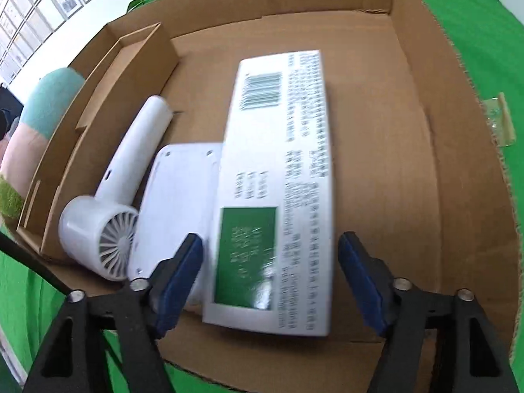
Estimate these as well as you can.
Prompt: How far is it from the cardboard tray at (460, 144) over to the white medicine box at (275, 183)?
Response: As the crow flies, the cardboard tray at (460, 144) to the white medicine box at (275, 183) is 115 millimetres.

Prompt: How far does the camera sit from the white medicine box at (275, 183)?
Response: In camera coordinates, the white medicine box at (275, 183) has a depth of 128 millimetres.

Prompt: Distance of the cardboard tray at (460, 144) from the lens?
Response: Along the camera's viewing axis, the cardboard tray at (460, 144) is 111 millimetres out.

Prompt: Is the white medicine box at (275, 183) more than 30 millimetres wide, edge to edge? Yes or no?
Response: yes

